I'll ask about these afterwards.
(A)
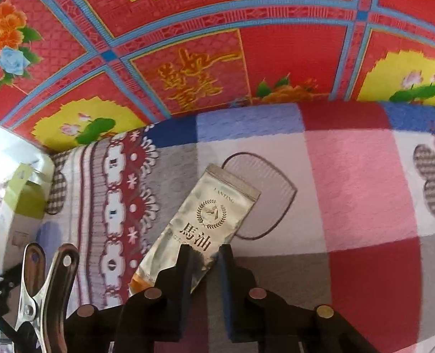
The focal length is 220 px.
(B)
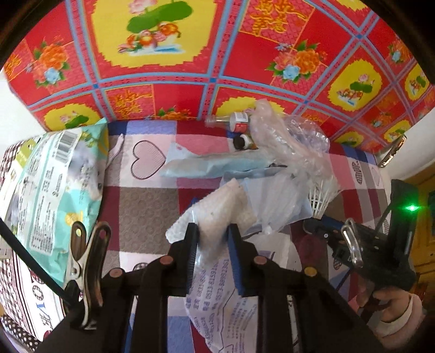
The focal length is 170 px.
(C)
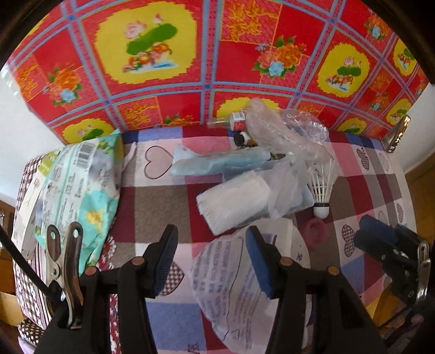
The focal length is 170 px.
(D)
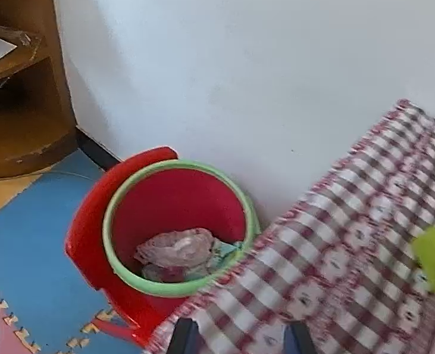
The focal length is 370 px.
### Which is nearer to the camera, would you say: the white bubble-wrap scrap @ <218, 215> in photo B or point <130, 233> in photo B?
The white bubble-wrap scrap @ <218, 215> in photo B is the nearer one.

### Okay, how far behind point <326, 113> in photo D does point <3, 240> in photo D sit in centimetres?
That's about 50.5 cm.

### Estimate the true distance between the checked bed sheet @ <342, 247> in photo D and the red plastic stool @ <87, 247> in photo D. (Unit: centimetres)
That's roughly 44.5 cm.

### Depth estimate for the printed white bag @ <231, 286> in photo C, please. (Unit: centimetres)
Around 14.6 cm.

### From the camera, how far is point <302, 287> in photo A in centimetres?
About 11.4 cm from the camera.

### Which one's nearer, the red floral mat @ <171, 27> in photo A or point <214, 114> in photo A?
The red floral mat @ <171, 27> in photo A, I think.

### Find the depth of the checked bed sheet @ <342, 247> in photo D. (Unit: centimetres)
Somewhere near 26.4 cm.

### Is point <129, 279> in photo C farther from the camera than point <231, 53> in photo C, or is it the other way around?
Point <231, 53> in photo C, it's more distant.

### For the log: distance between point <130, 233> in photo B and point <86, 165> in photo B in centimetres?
It comes to 9.2 cm.

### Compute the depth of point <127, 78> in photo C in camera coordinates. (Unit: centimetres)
It's about 15.9 cm away.

